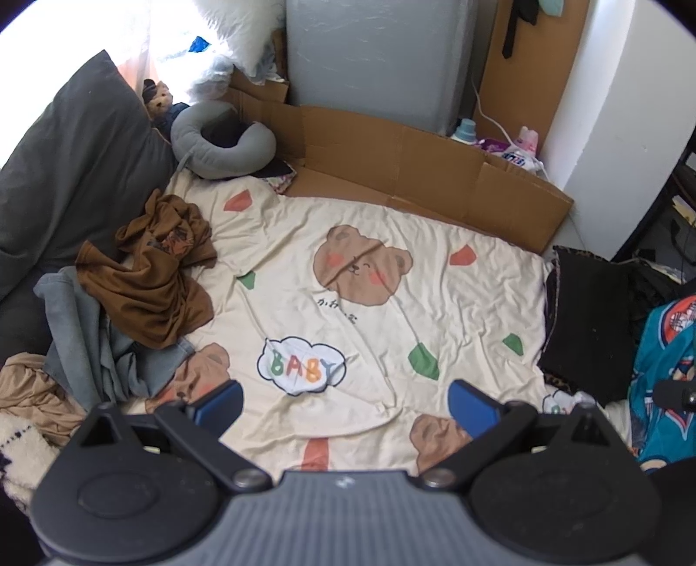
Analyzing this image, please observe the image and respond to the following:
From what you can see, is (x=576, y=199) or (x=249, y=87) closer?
(x=576, y=199)

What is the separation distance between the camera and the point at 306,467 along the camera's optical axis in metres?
0.474

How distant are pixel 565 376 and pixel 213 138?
1024 mm

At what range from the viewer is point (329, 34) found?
585mm

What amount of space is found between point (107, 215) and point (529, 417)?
2.806 ft

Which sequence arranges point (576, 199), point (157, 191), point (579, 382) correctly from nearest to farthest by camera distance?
1. point (579, 382)
2. point (576, 199)
3. point (157, 191)

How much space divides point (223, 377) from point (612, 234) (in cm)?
96.8

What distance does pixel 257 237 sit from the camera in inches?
28.70

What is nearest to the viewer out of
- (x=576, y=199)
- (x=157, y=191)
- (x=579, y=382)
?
(x=579, y=382)

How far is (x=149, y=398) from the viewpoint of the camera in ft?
1.673

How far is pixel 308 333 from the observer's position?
0.610 meters

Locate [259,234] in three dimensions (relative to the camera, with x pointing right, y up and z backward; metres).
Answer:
(-0.207, 0.168, -0.734)

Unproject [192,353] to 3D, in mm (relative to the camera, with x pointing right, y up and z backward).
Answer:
(-300, -95, -571)

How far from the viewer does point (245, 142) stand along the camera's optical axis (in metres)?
0.754

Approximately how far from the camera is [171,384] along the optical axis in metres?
0.531

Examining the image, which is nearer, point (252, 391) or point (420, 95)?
point (252, 391)

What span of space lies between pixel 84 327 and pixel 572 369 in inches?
37.62

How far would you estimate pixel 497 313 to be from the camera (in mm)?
644

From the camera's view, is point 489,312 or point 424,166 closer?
point 489,312

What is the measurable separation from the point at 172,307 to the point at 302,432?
36.0 cm

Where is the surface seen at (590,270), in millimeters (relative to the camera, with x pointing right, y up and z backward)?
(569, 80, -580)

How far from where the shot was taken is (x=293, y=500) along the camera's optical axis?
0.168ft

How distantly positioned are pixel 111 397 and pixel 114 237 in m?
0.407
